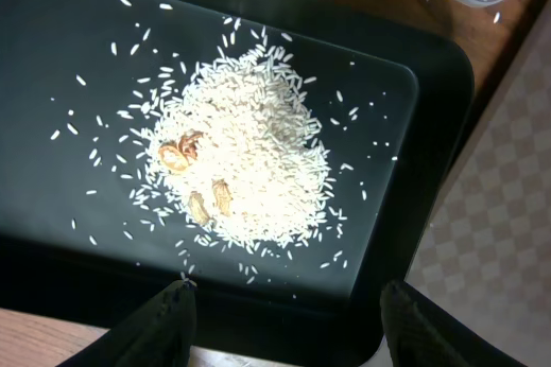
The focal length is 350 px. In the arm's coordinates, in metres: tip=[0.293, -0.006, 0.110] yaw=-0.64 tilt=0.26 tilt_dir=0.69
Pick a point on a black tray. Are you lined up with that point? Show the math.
Black tray: at (27, 265)
Spot straight below the gripper: (272, 196)
Error right in the picture ≈ -0.149 m
Error up in the picture ≈ -0.044 m
Picture right, in the arm's axes = (cos(yaw), sin(yaw)) = (cos(-0.64), sin(-0.64)) = (0.802, -0.597)
Picture up, in the arm's axes = (-sin(yaw), cos(yaw)) = (0.597, 0.802)
Move = error right * picture right + error up * picture up = -0.149 * (0.802, -0.597) + (-0.044) * (0.597, 0.802) = (-0.146, 0.054) m
Target = tip + move = (0.293, -0.006) + (-0.146, 0.054) = (0.147, 0.048) m
Distance to move = sqrt((-0.146)^2 + 0.054^2) = 0.156 m
Lined up (within 0.02 m)? 0.156 >= 0.02, so no
